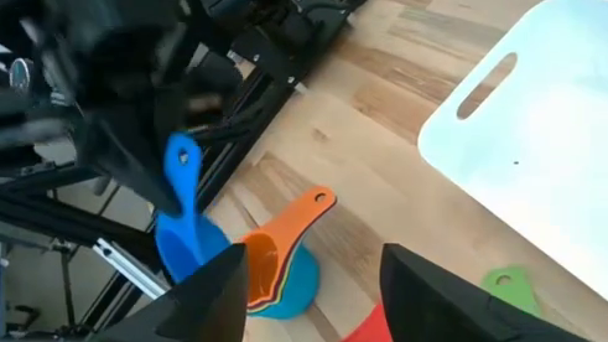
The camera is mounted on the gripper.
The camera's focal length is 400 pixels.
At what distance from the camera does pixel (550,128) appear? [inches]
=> 12.6 inches.
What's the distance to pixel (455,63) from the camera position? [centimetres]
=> 40.9 centimetres.
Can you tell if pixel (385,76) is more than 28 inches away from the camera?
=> No.
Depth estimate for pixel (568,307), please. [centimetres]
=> 26.6 centimetres.
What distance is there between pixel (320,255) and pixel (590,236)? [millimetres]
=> 225 millimetres.
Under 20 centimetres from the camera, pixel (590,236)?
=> No.
